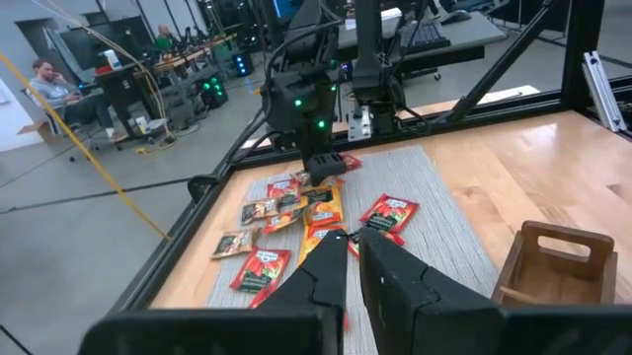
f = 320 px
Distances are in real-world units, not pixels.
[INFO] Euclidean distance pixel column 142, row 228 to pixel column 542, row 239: 2.56 metres
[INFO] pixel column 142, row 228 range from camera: 2.35 metres
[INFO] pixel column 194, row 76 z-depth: 4.51 metres
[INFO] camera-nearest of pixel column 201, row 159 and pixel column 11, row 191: pixel column 201, row 159
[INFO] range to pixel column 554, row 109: 0.62 metres
